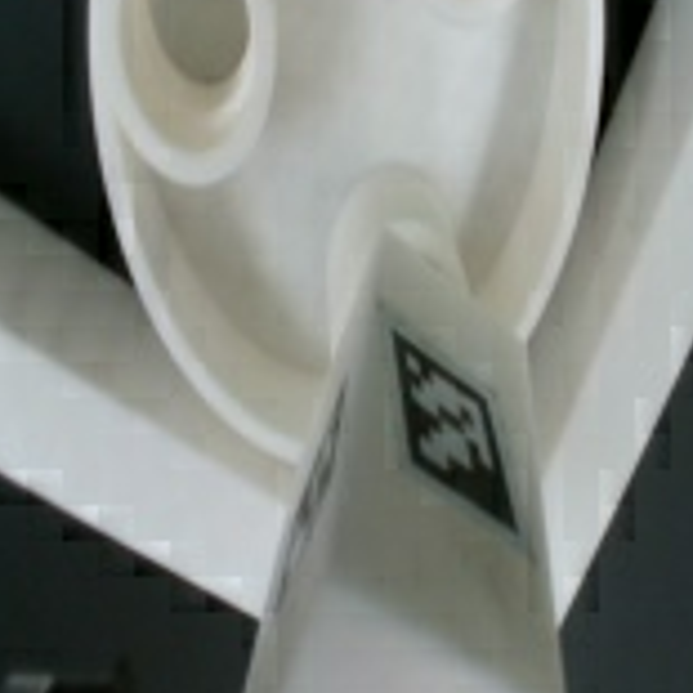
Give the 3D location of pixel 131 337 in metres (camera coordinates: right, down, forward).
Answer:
(-0.050, -0.001, 0.171)

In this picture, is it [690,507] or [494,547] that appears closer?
[494,547]

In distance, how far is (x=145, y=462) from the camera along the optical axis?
0.532 feet

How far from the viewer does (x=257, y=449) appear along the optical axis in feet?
0.562

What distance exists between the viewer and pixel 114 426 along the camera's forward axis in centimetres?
16.0

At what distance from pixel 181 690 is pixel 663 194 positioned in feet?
0.527

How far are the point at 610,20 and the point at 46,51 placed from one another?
0.133m

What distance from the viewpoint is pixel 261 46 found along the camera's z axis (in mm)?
137

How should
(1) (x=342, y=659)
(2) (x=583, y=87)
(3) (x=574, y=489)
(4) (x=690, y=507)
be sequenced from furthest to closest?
(4) (x=690, y=507), (3) (x=574, y=489), (2) (x=583, y=87), (1) (x=342, y=659)

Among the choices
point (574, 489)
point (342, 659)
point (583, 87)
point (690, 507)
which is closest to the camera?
point (342, 659)

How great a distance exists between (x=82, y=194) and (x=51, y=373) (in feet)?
0.105

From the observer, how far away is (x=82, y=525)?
0.204 meters

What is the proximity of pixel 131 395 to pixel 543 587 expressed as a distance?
98 mm

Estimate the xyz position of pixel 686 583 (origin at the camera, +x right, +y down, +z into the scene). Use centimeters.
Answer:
(11.1, 4.3, 22.4)

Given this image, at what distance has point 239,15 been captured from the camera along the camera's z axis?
0.516 ft

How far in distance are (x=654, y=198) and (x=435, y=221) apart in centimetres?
4.9

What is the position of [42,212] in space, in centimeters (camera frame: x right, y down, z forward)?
(-7.3, -1.8, 17.7)

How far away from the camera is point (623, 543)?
0.714 ft

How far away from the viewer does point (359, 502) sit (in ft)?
0.291

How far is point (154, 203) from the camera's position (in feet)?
0.513

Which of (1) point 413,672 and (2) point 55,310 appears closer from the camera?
(1) point 413,672

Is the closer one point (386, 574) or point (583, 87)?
point (386, 574)
